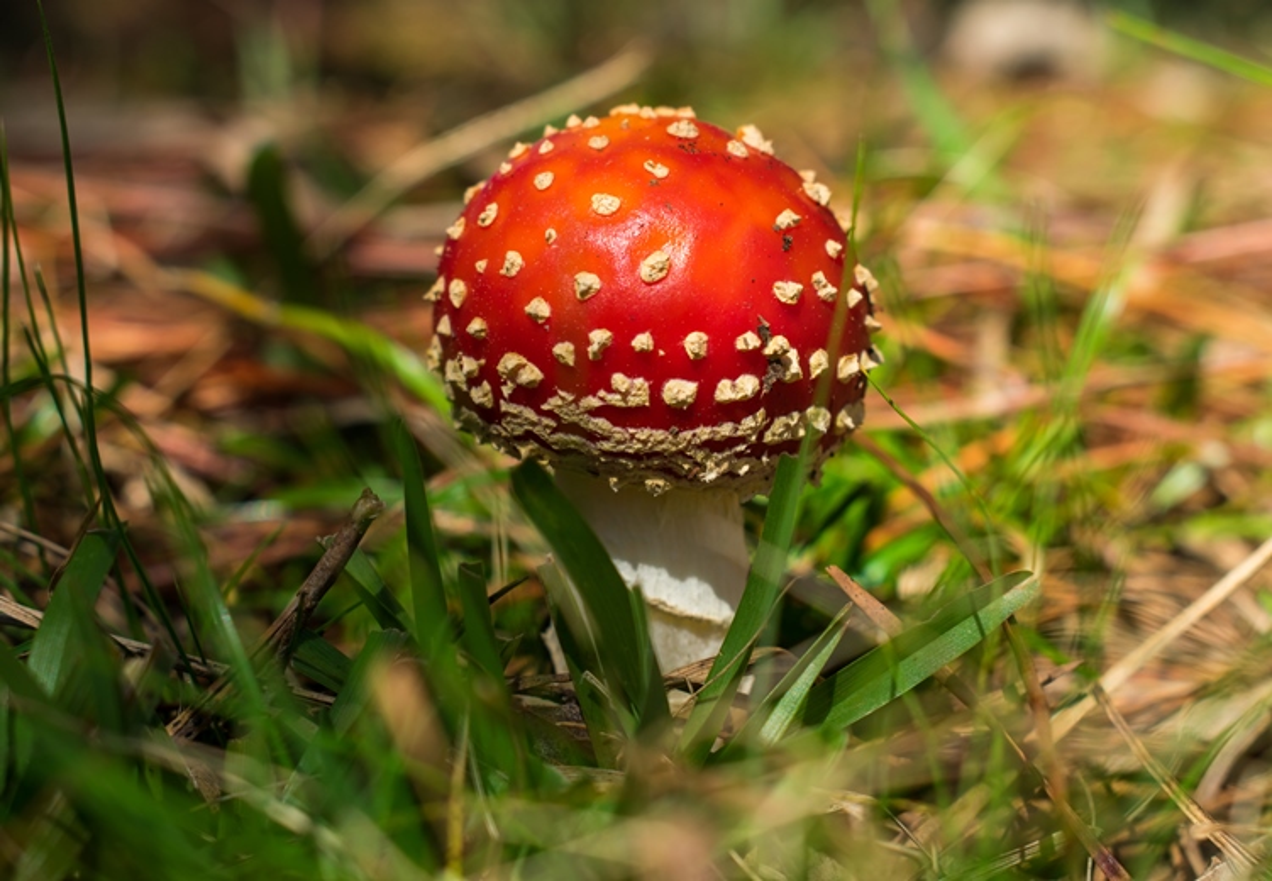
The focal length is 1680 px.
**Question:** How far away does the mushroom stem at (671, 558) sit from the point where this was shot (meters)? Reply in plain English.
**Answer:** The mushroom stem at (671, 558) appears at a camera distance of 0.256 meters.

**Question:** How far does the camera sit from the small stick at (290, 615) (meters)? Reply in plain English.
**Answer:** The small stick at (290, 615) has a depth from the camera of 0.214 meters.

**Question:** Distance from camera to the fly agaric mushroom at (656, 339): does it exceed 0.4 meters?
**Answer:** No

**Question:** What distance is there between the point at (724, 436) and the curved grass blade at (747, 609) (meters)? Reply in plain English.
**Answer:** In the real scene, the point at (724, 436) and the curved grass blade at (747, 609) are separated by 0.024 meters, point to point.

